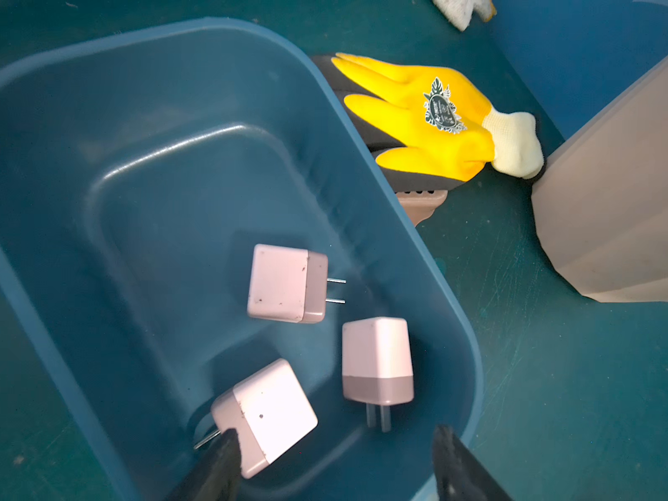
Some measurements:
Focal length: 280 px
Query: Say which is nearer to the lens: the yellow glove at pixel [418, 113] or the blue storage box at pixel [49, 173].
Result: The blue storage box.
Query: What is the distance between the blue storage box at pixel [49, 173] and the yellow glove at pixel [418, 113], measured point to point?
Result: 21.8 centimetres.
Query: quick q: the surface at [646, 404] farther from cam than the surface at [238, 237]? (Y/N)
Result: Y.
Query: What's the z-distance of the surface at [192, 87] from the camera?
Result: 16.5 centimetres.
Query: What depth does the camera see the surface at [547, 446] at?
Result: 21.5 centimetres.
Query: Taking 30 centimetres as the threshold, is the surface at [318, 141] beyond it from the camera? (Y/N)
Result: N.
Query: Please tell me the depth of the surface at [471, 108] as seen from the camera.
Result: 23.9 centimetres.
